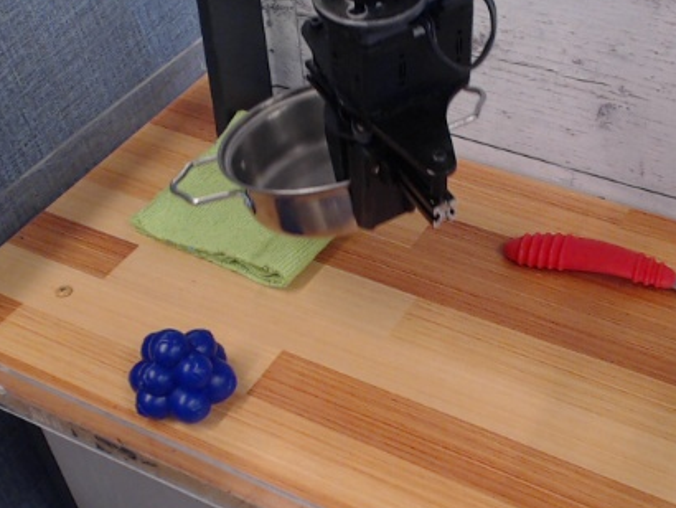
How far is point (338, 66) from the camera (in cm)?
37.1
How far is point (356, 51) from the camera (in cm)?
34.9
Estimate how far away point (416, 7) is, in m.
0.338
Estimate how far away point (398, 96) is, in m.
0.370
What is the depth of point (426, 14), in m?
0.348
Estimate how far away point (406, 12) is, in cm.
33.5
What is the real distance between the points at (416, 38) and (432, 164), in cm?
4.5
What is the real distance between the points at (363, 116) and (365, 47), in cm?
3.2
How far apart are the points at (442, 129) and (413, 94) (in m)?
0.020
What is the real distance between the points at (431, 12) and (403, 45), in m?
0.015
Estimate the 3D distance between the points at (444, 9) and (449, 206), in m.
0.070
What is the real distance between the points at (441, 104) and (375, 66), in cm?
3.2
